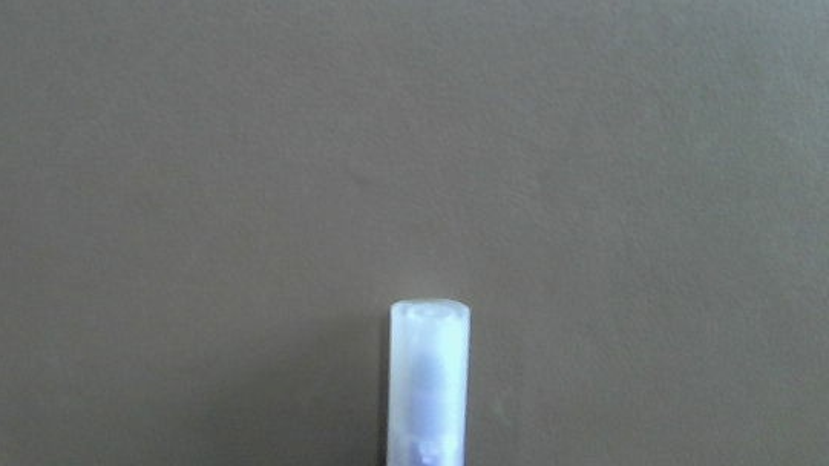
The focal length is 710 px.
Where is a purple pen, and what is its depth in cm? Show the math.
Position in the image: (428, 330)
Edges: (387, 430), (462, 432)
Apparent span = sqrt((462 - 387)**2 + (432 - 430)**2) = 75 px
Actual span ~ 1.5 cm
Depth = focal length * actual span / apparent span = 710 * 1.5 / 75 = 14.2 cm
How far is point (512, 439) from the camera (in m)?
0.152
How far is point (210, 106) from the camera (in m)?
0.140
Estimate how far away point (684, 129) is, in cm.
14.3
